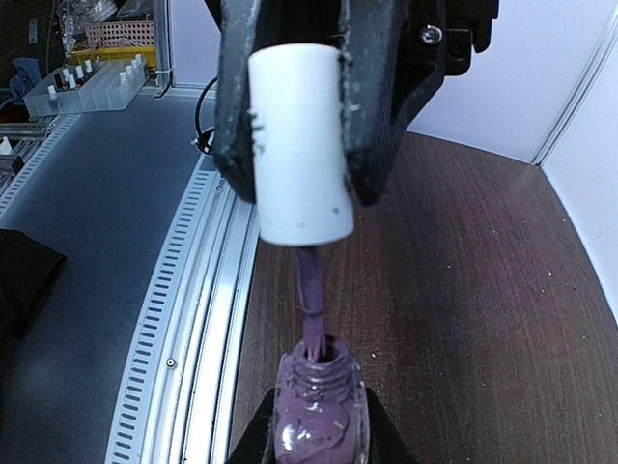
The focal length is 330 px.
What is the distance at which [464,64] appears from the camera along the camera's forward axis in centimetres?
9.6

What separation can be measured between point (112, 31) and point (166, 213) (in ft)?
1.998

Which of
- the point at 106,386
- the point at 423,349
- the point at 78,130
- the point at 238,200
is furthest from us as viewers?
the point at 78,130

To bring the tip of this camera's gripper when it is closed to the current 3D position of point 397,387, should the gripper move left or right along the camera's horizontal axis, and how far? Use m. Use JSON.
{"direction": "right", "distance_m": 0.096}

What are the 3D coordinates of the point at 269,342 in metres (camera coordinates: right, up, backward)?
(-0.051, -0.130, -0.362)

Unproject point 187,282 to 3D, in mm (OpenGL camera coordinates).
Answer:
(-158, -67, -389)

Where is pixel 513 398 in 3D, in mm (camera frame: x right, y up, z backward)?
(269, -228, -345)

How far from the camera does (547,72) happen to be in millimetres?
599

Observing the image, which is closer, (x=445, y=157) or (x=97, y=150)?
(x=97, y=150)

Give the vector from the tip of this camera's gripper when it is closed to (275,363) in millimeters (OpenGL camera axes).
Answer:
(-44, -95, -253)

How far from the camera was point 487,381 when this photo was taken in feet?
1.182

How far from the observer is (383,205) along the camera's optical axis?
0.536 meters

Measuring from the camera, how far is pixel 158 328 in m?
0.344

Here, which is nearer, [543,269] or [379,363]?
[379,363]

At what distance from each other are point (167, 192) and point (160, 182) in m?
0.030

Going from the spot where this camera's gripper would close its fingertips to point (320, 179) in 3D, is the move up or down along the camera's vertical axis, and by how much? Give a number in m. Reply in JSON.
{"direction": "up", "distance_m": 0.062}

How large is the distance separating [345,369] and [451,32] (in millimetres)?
104

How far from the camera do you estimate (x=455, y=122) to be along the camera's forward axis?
2.443ft

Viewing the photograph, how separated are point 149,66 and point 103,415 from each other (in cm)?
75.8

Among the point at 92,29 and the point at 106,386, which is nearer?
the point at 106,386

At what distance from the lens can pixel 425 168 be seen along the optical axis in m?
0.625

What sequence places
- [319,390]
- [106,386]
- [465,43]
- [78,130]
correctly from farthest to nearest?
[78,130] > [106,386] > [465,43] > [319,390]

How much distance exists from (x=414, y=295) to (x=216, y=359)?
271 millimetres

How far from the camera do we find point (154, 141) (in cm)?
55.1

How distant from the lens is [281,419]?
0.214ft

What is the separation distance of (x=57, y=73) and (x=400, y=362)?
945mm

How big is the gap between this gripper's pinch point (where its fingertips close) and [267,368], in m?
0.273
